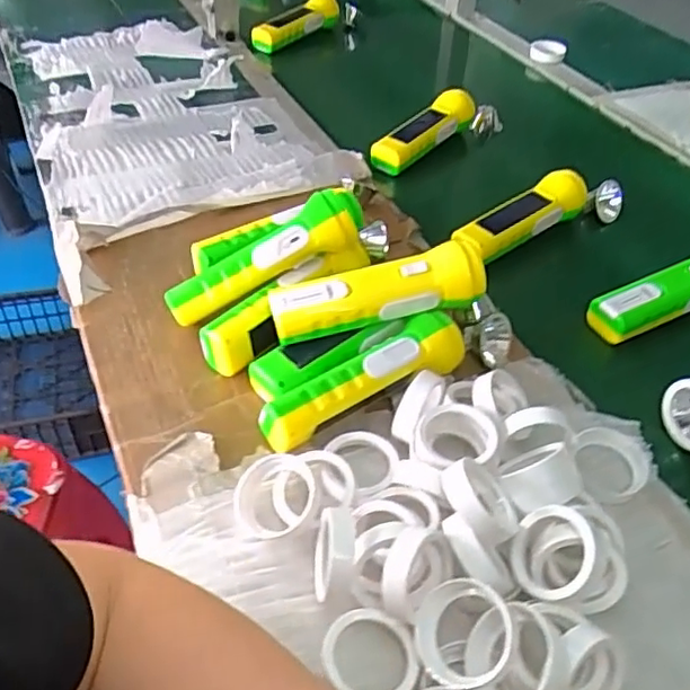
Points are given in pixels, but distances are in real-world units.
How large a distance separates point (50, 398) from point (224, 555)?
1165 millimetres

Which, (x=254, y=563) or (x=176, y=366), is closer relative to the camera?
(x=254, y=563)

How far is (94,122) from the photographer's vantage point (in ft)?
2.448

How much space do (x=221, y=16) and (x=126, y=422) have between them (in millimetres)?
577

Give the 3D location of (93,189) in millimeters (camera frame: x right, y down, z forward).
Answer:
(-255, -157, 692)

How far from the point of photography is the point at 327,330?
501 mm

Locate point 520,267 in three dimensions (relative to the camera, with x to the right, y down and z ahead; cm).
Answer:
(16.4, -7.2, 64.1)

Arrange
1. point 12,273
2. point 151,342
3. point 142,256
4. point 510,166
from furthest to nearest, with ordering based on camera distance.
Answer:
point 12,273 > point 510,166 > point 142,256 > point 151,342

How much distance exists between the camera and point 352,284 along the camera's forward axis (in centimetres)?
49.9

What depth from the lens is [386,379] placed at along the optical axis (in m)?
0.480

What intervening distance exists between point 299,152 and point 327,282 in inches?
10.80

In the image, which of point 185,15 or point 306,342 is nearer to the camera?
point 306,342

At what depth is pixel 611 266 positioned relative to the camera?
2.161ft

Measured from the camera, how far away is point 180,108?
0.787m

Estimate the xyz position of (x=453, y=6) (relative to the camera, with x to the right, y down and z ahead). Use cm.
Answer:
(15.4, -47.9, 96.7)

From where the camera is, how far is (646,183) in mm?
732

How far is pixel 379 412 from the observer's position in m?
0.507

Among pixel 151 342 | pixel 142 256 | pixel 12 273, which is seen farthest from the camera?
pixel 12 273

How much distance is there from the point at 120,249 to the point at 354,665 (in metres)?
0.436

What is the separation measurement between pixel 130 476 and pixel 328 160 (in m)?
0.393

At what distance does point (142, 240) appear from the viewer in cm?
64.7

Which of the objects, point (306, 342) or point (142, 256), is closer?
point (306, 342)

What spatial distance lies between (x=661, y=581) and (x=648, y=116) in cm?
53.7
